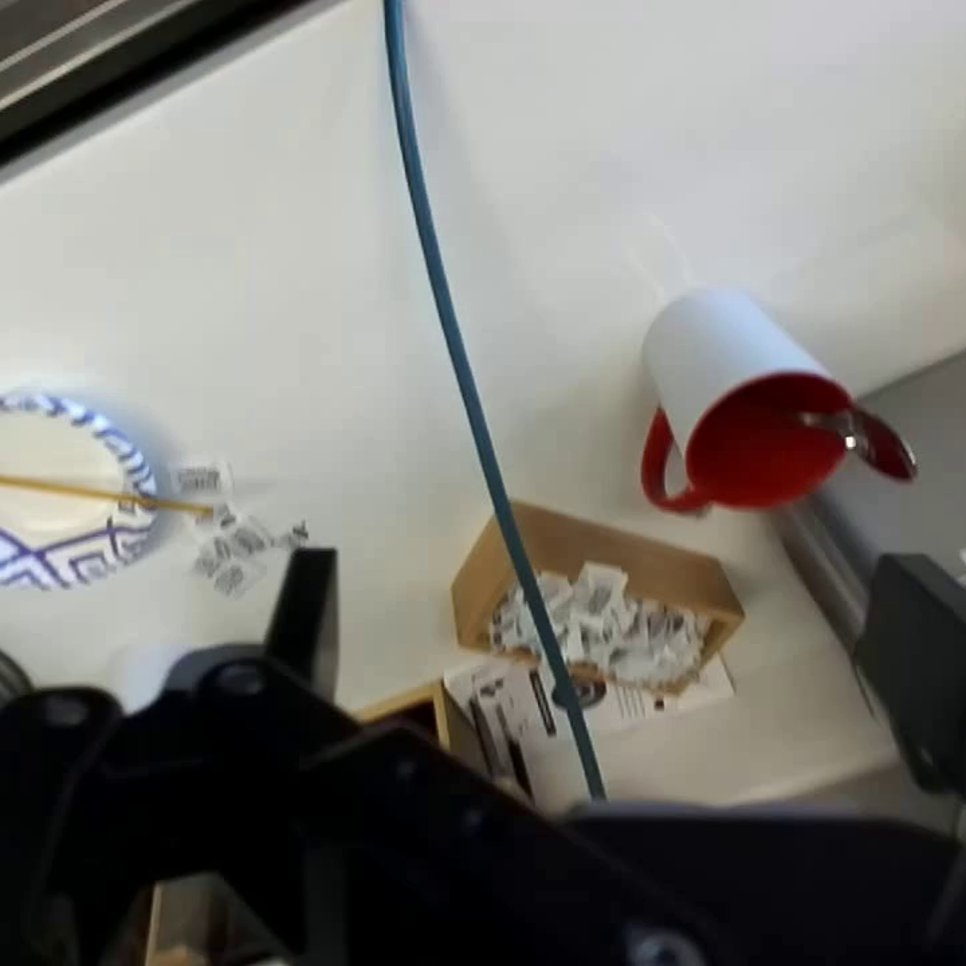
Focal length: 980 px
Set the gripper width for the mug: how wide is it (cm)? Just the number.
9.9
